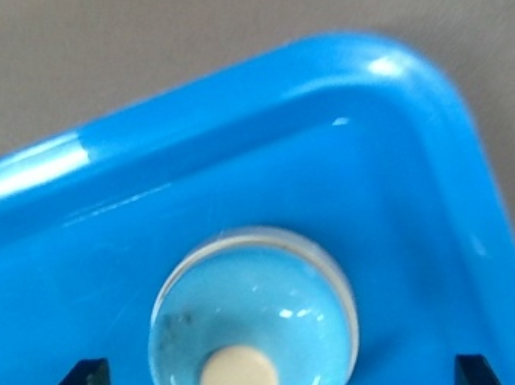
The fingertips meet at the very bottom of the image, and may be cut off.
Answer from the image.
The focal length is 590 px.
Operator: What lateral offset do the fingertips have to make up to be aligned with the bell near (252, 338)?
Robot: 0.7 cm left.
